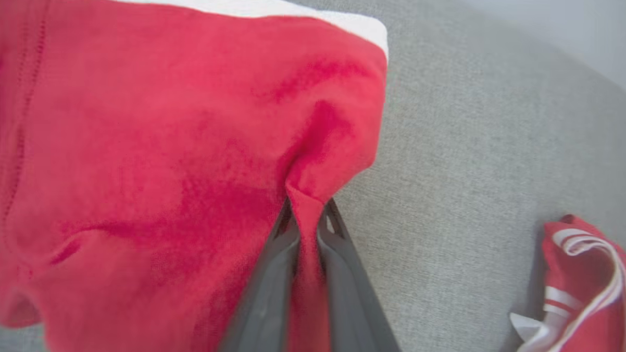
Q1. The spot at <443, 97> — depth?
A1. 0.190 metres

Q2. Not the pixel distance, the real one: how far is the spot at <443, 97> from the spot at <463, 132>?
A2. 0.030 metres

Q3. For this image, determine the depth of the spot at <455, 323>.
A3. 0.163 metres

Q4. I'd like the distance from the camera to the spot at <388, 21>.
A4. 0.197 metres

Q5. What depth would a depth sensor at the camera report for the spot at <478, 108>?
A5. 0.194 metres

